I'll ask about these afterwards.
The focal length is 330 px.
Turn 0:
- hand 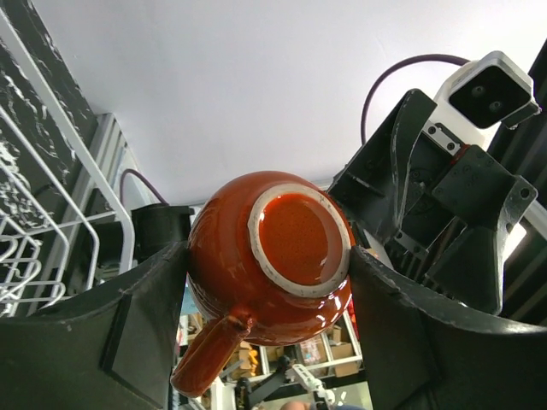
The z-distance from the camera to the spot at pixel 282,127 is 78.6cm.
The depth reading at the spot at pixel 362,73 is 71.7cm.
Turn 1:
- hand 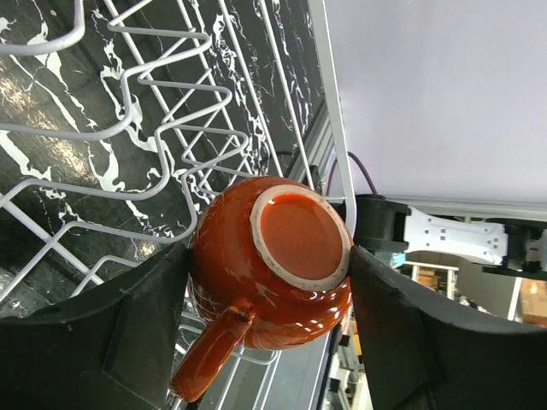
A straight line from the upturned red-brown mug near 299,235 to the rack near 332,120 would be 15.4cm long.
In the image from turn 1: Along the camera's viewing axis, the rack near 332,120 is 26.9cm out.
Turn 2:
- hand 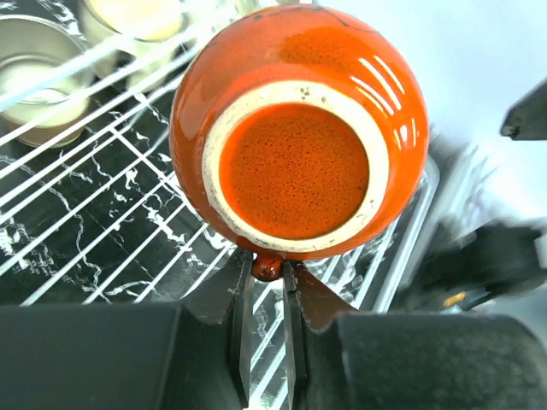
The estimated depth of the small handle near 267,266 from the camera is 11.6cm.
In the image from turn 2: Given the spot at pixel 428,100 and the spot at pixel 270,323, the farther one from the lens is the spot at pixel 428,100.
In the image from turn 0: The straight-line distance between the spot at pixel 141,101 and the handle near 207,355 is 66.9cm.
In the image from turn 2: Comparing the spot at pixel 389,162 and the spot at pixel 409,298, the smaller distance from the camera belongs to the spot at pixel 389,162.
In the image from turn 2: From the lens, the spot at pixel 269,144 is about 9.1cm away.
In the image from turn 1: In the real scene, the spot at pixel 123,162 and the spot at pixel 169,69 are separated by 8.5cm, point to point.
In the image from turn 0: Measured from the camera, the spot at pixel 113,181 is 62.2cm away.
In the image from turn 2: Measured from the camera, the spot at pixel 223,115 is 8.9cm away.
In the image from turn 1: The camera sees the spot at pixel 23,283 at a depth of 17.1cm.
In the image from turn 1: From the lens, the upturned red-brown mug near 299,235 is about 14.5cm away.
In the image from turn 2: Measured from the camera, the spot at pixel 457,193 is 58.1cm away.
